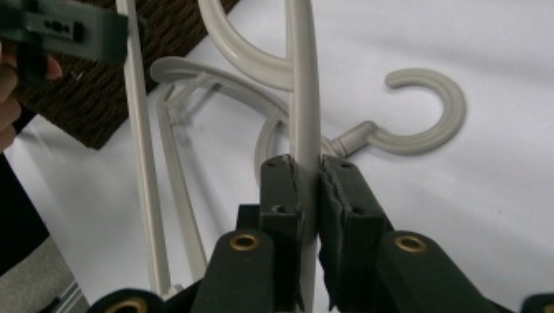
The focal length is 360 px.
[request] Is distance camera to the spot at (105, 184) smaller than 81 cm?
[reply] yes
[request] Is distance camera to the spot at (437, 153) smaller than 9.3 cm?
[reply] no
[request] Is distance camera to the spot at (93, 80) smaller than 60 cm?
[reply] yes
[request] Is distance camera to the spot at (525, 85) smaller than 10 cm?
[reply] no
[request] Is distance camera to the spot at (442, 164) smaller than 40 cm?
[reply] yes
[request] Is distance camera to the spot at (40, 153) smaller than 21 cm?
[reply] no
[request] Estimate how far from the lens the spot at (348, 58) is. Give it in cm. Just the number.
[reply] 27.9
